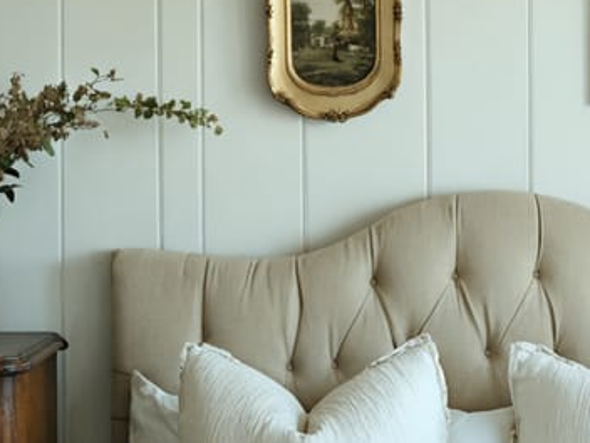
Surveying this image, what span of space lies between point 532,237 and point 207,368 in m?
0.75

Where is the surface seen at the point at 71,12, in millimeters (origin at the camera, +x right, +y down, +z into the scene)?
(-484, -453, 2610)

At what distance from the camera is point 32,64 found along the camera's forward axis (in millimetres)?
2614

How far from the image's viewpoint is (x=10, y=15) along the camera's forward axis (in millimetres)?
2619

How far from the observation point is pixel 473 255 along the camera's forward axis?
2471 millimetres

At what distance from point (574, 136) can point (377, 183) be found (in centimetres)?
44

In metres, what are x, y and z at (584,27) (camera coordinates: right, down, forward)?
(0.63, -0.42, 2.57)

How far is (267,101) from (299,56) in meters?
0.12

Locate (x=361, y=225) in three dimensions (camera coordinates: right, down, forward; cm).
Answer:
(15, 1, 258)

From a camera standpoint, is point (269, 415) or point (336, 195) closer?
point (269, 415)

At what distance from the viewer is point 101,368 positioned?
2612 millimetres

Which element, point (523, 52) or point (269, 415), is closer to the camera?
point (269, 415)

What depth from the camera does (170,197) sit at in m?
2.60

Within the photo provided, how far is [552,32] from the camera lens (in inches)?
101

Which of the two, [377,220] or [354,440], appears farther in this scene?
[377,220]

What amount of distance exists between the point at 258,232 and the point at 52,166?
0.47 metres

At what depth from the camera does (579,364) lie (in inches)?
93.4

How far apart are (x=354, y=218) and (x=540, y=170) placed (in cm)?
42

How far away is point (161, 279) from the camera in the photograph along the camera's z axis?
2496mm

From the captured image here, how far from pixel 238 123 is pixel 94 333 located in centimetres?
56

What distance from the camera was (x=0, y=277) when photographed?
2.62 meters
